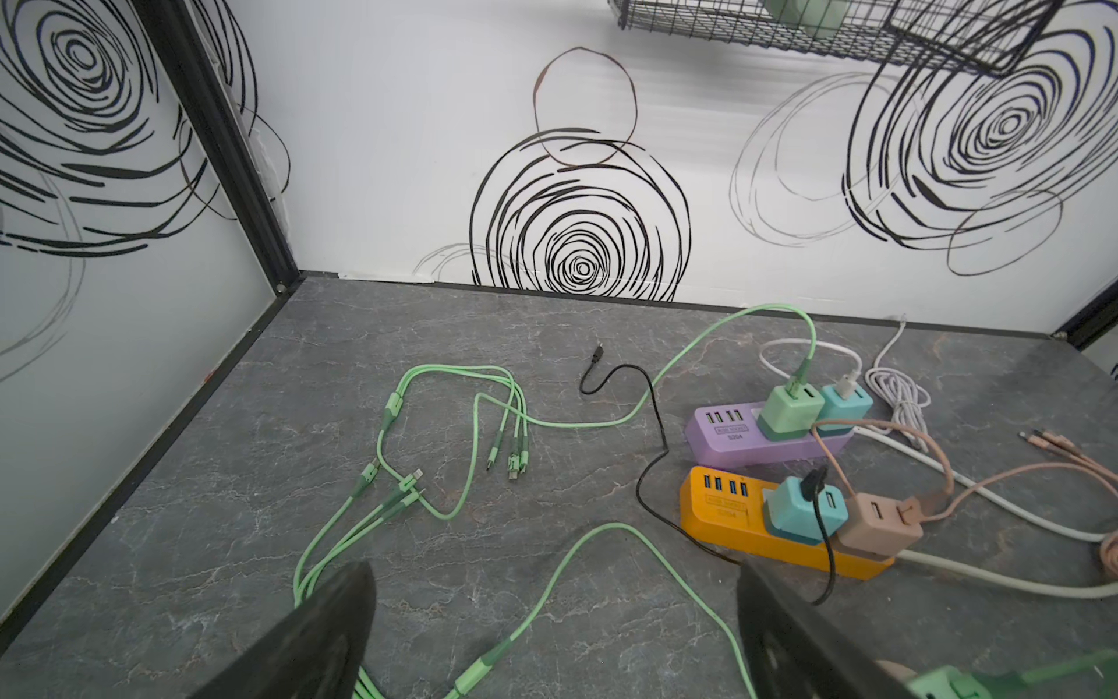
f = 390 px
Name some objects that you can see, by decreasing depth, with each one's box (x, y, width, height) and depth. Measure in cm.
- white charging cable: [864, 316, 67, 137]; 44.6 cm
- purple power strip: [685, 402, 167, 68]; 37.3 cm
- blue charger: [817, 381, 56, 55]; 35.6 cm
- green charger: [757, 372, 69, 70]; 34.7 cm
- orange power strip: [680, 466, 214, 114]; 32.4 cm
- blue charger: [765, 476, 83, 69]; 28.8 cm
- black charging cable: [800, 467, 37, 139]; 27.9 cm

